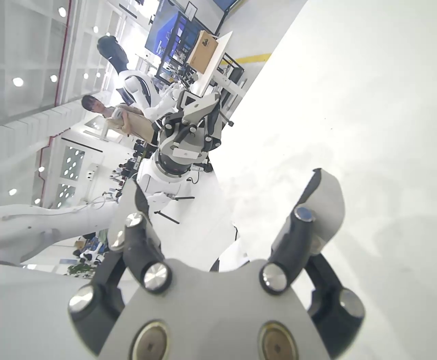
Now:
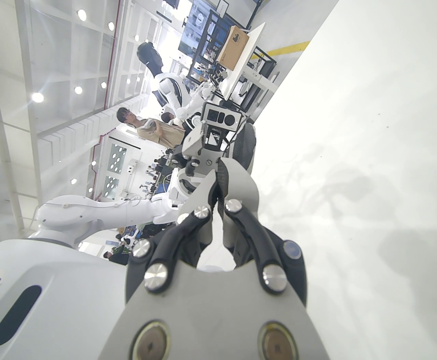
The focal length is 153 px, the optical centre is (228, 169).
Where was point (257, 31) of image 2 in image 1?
[225, 38]
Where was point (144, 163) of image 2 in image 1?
[107, 168]
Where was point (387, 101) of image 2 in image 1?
[327, 110]
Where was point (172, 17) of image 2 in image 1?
[137, 12]
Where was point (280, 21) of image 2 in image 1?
[248, 31]
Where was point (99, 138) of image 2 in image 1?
[49, 140]
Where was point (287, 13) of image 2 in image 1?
[254, 25]
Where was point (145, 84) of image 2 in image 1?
[106, 80]
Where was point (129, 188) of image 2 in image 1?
[89, 196]
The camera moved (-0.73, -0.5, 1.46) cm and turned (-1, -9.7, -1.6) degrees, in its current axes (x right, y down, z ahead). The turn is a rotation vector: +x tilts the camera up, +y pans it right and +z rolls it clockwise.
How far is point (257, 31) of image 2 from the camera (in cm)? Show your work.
In image 1: (225, 38)
Lens distortion: small
With the camera's turn undone = (225, 38) rotated by (1, 9.7, 1.6) degrees = (255, 32)
Parallax in x = 255 - 257 = -2 px, too small to triangulate
Depth ≈ 125.6 cm
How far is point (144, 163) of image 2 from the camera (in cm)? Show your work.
In image 1: (107, 168)
Lens distortion: small
With the camera's turn undone = (107, 168) rotated by (1, 9.7, 1.6) degrees = (145, 163)
Parallax in x = 145 - 144 = 1 px, too small to triangulate
Depth ≈ 492.2 cm
